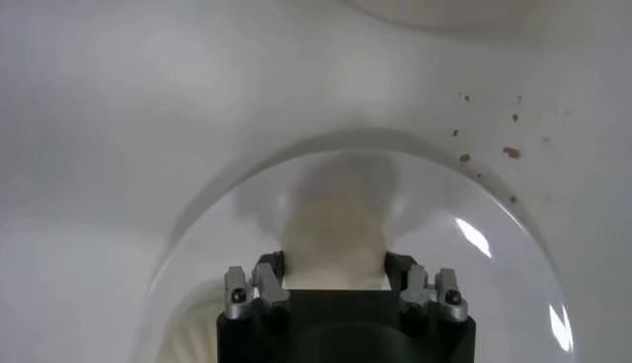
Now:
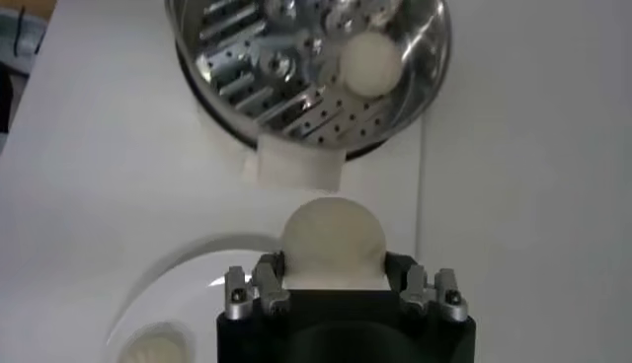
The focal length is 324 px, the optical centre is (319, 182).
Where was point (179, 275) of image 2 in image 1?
[256, 198]
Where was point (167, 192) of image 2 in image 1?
[225, 58]
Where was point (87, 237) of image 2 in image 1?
[104, 136]
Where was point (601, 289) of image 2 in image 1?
out of view
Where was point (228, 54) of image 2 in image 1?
out of view
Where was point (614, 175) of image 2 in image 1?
out of view
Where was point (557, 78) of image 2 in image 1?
out of view
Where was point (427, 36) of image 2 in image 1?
out of view
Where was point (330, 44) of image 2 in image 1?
out of view
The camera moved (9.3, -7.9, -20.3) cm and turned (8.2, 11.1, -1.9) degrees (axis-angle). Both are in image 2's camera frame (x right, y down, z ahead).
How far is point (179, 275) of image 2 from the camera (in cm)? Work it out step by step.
Same point in image 1: (256, 198)
Lens distortion: small
Corrected for the turn = (256, 198) rotated by (-8.2, -11.1, 1.9) degrees = (184, 244)
Disparity in y = 244 - 275 = -31 px
Pixels from centre = 244 - 182 = 62 px
Depth = (focal length * move down - pixels from centre * move ahead) / disparity = (324 * (-7.9) - 62 * (-20.3)) / (-31) = (-2559.6 - (-1258.6)) / (-31) = -1301 / (-31) = 42.0 cm
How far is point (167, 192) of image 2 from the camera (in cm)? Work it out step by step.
Same point in image 1: (225, 58)
Lens distortion: small
Corrected for the turn = (225, 58) rotated by (-8.2, -11.1, 1.9) degrees = (162, 97)
Disparity in y = 97 - 192 = -95 px
Pixels from centre = 97 - 182 = -85 px
Depth = (focal length * move down - pixels from centre * move ahead) / disparity = (324 * (-7.9) - (-85) * (-20.3)) / (-95) = (-2559.6 - 1725.5) / (-95) = -4285.1 / (-95) = 45.1 cm
